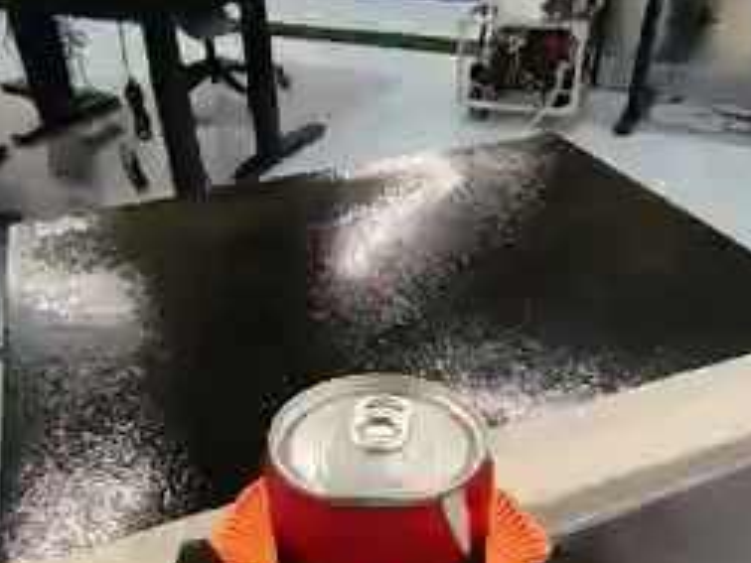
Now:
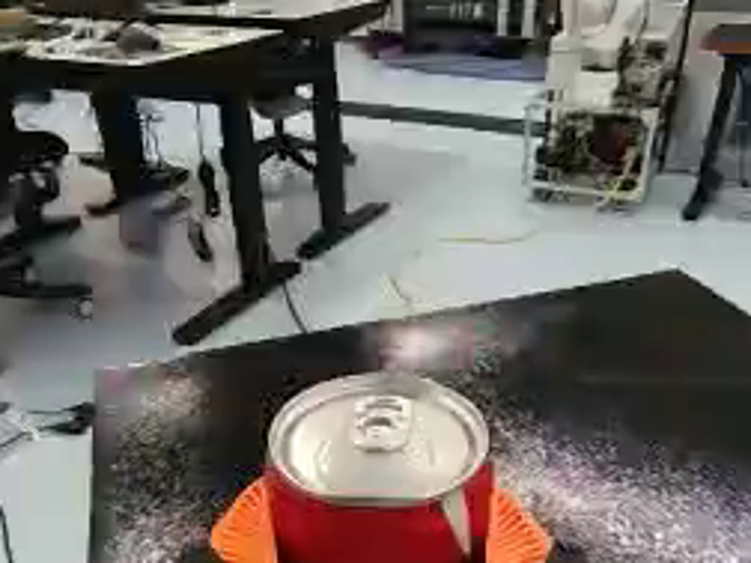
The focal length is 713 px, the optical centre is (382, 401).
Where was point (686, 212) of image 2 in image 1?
[618, 128]
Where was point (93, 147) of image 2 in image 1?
[15, 73]
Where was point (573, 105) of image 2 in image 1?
[506, 20]
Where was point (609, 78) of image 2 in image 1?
out of view
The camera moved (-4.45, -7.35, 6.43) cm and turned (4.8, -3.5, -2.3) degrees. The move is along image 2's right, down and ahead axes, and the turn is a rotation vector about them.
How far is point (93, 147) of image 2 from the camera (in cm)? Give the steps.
In image 1: (15, 73)
Lens distortion: small
Corrected for the turn = (15, 73) rotated by (-4.8, 3.5, 2.3) degrees = (91, 138)
Parallax in y = 138 − 147 = -9 px, too small to triangulate
Depth by eye ≈ 372.4 cm
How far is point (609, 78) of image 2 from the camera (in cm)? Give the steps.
In image 1: out of view, so can't triangulate
Depth by eye ≈ 271.1 cm
